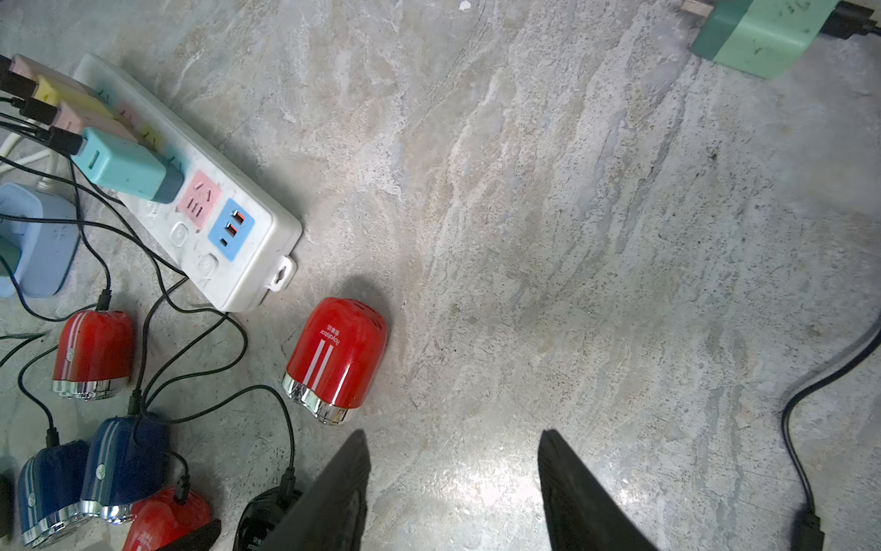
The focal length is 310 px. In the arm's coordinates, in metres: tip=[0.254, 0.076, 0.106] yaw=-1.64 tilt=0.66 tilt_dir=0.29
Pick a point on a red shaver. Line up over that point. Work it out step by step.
Red shaver: at (341, 347)
Going straight down, the gripper lands at: (493, 383)
Gap right in the image: about -0.088 m
Gap up in the image: about 0.021 m
Image right, in the arm's axes = (cos(yaw), sin(yaw)) = (cos(-1.64), sin(-1.64)) = (-0.069, -0.998)
Image up, in the arm's axes = (-sin(yaw), cos(yaw)) = (0.998, -0.069)
Move = gap right * image right + gap up * image up = -0.088 * (-0.069, -0.998) + 0.021 * (0.998, -0.069) = (0.027, 0.086) m
Target = tip + move = (0.254, 0.076) + (0.027, 0.086) = (0.281, 0.162) m
Length of the move = sqrt(0.027^2 + 0.086^2) = 0.090 m
Already lined up (within 0.02 m)? 0.090 >= 0.02, so no
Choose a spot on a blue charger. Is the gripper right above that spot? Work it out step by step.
Blue charger: at (117, 163)
Going straight down, the gripper lands at: (493, 383)
Gap right in the image: about -0.239 m
Gap up in the image: about 0.132 m
Image right, in the arm's axes = (cos(yaw), sin(yaw)) = (cos(-1.64), sin(-1.64)) = (-0.069, -0.998)
Image up, in the arm's axes = (-sin(yaw), cos(yaw)) = (0.998, -0.069)
Move = gap right * image right + gap up * image up = -0.239 * (-0.069, -0.998) + 0.132 * (0.998, -0.069) = (0.148, 0.229) m
Target = tip + move = (0.254, 0.076) + (0.148, 0.229) = (0.402, 0.305) m
Length of the move = sqrt(0.148^2 + 0.229^2) = 0.273 m
Lined up (within 0.02 m)? 0.273 >= 0.02, so no
